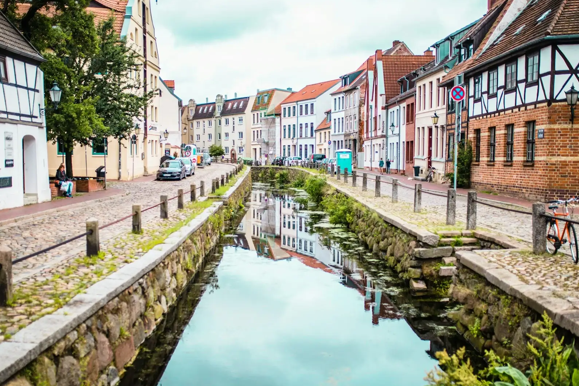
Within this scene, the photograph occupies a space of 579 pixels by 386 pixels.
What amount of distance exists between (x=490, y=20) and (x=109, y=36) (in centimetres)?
1797

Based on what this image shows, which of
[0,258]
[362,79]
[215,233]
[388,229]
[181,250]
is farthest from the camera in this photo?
[362,79]

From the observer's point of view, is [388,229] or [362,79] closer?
[388,229]

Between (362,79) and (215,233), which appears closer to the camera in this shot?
(215,233)

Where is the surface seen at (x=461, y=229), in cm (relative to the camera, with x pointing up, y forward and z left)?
(-77, 1241, -361)

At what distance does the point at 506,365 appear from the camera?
6618mm

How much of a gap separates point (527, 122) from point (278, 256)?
36.0ft

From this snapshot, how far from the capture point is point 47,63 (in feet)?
76.5

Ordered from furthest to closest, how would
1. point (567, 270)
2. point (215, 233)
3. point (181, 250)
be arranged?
point (215, 233) → point (181, 250) → point (567, 270)

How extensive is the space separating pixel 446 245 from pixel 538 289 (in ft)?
15.9

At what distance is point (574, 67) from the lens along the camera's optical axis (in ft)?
64.3

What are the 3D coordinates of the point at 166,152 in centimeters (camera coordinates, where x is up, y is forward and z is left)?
(407, 5956, 1232)

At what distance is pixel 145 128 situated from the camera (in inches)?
1688

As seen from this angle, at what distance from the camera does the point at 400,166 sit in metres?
45.7

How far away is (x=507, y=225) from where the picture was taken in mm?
13587

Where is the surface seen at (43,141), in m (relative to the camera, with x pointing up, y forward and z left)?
(1.78, 20.82, 8.58)

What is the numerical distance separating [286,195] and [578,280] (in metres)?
32.4

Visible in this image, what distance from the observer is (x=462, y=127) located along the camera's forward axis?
94.5 ft

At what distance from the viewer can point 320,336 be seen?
31.8 ft

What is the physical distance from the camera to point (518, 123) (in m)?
22.3

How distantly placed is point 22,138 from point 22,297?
1430cm

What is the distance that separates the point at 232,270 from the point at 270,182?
44.0m

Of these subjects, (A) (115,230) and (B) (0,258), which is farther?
(A) (115,230)
